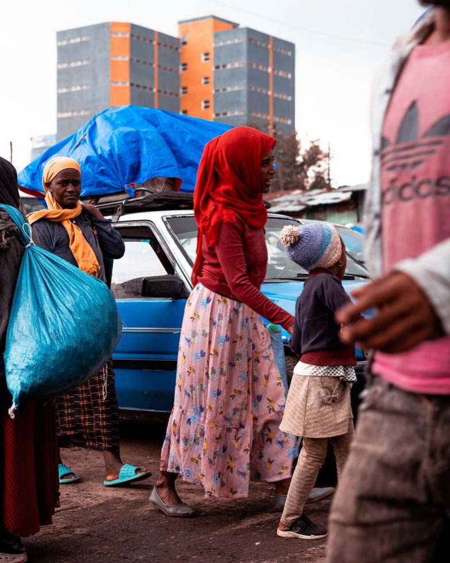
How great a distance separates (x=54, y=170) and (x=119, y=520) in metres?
2.31

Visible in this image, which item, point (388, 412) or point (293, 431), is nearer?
point (388, 412)

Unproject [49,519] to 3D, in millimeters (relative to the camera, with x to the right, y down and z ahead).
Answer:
(-858, 1160, 3906)

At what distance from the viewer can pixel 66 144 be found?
7.85m

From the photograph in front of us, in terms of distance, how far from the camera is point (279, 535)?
408 centimetres

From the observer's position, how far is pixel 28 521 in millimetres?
3723

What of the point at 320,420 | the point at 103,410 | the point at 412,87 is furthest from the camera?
the point at 103,410

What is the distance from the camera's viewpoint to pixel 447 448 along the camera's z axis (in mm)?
1580

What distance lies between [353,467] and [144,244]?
4.69m

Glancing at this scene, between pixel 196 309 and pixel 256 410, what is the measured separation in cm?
66

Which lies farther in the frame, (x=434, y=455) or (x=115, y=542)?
(x=115, y=542)

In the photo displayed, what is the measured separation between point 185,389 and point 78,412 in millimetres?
1296

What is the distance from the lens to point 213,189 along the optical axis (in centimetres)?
450

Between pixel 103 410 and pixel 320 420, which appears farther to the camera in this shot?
pixel 103 410

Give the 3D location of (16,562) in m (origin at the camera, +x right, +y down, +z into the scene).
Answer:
(-0.97, 1.31, 3.74)

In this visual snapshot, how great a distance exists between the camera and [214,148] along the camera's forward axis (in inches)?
177

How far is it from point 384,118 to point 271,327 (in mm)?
2953

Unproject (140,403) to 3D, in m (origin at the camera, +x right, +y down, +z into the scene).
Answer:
(-0.63, 0.91, 6.00)

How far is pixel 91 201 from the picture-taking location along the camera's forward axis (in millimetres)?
7297

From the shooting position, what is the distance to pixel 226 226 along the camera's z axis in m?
4.33

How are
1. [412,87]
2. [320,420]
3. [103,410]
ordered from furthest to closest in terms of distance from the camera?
[103,410] → [320,420] → [412,87]

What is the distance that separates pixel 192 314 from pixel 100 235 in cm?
125

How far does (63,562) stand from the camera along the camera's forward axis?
3861 mm
